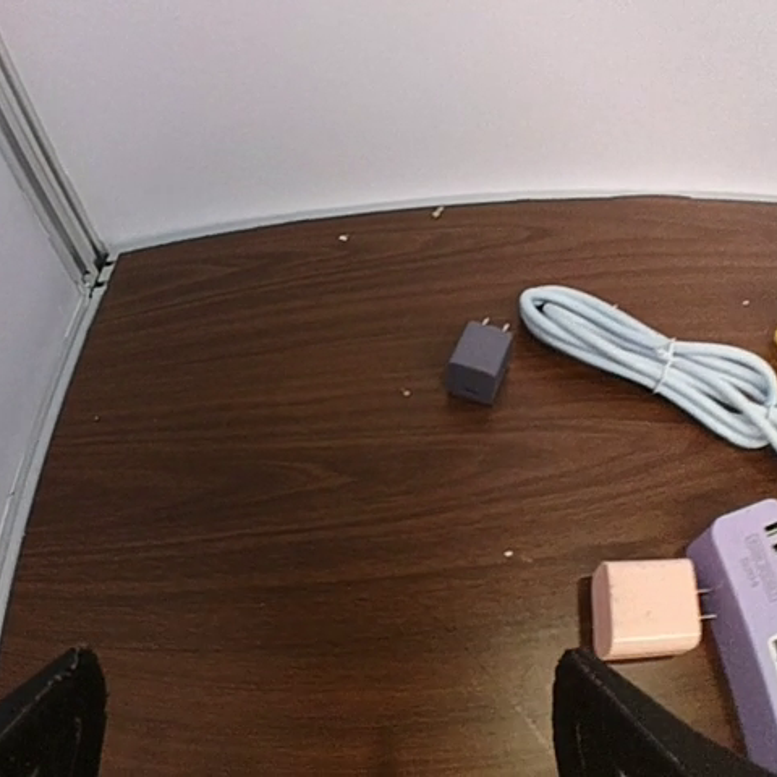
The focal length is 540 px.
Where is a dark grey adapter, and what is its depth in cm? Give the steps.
Position in the image: (476, 368)
Opposite edges: (465, 399), (490, 326)
Span in the image = √((490 - 465)² + (399 - 326)²) = 77 px
Physical span ≈ 4.3 cm
Distance from the camera = focal length × physical span / span in the image = 540 × 4.3 / 77 = 30.2 cm
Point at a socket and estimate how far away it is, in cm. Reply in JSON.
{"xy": [753, 565], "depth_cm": 18.3}
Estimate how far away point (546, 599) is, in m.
0.227
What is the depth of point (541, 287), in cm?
31.9
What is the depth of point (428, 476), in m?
0.276
